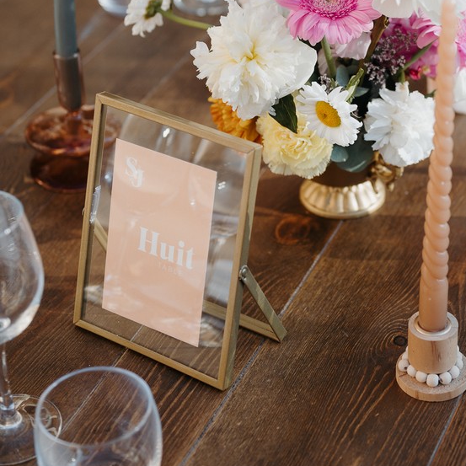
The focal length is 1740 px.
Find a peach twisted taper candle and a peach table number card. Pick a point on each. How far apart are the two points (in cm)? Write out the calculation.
Peach twisted taper candle: pixel (440, 184), depth ≈ 131.5 cm
Peach table number card: pixel (168, 239), depth ≈ 140.9 cm
Gap in the image plane ≈ 21.9 cm
Depth gap = 140.9 − 131.5 = 9.4 cm
Straight-line distance = √(gap in the image plane² + depth gap²) = √(21.9² + 9.4²) = 23.8 cm
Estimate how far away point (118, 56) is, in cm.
185.7
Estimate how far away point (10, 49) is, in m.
1.878
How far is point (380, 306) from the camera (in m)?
1.481
